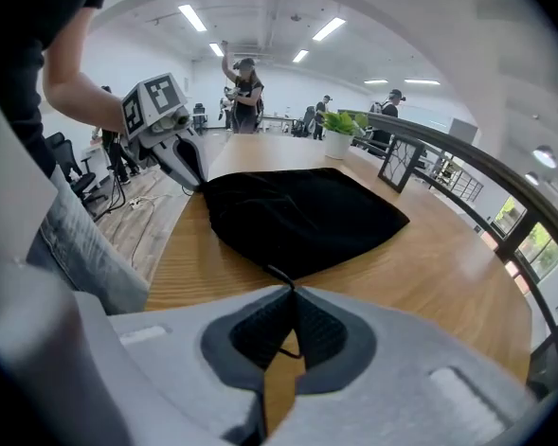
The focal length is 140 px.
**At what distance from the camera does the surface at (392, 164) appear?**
about 13.3 in

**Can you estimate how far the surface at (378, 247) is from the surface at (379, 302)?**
about 3.2 in

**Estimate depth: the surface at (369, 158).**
about 23.6 in

